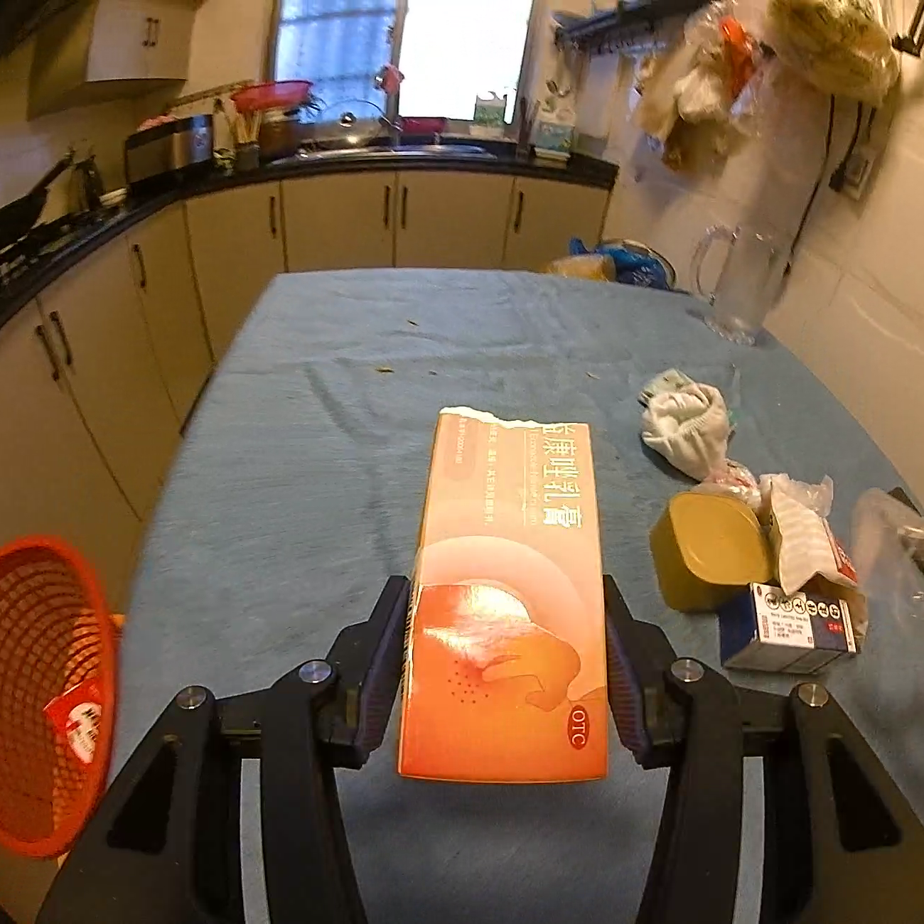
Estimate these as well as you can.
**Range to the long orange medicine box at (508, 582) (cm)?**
10.7 cm

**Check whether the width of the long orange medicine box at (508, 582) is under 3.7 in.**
yes

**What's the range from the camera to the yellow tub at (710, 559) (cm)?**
20.2 cm

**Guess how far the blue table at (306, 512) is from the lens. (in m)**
0.220 m

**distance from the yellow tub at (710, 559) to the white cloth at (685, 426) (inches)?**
4.3 in

